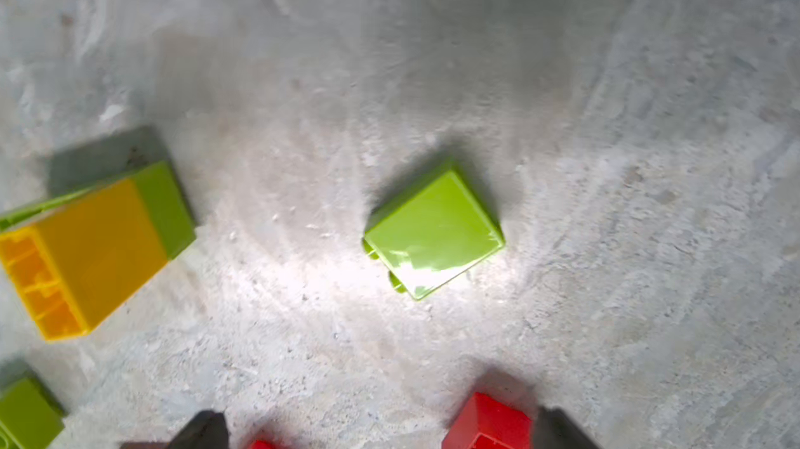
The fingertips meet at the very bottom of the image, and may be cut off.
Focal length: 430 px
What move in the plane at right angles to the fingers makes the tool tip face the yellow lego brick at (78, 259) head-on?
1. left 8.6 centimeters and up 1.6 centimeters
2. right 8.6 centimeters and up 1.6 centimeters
1
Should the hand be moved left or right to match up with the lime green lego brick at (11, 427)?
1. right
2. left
2
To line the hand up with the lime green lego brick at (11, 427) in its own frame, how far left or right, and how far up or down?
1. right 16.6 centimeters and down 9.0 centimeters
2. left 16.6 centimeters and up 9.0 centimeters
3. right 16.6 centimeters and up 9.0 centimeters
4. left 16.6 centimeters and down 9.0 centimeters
4
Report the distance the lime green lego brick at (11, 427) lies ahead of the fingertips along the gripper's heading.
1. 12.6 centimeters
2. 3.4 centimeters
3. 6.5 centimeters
3
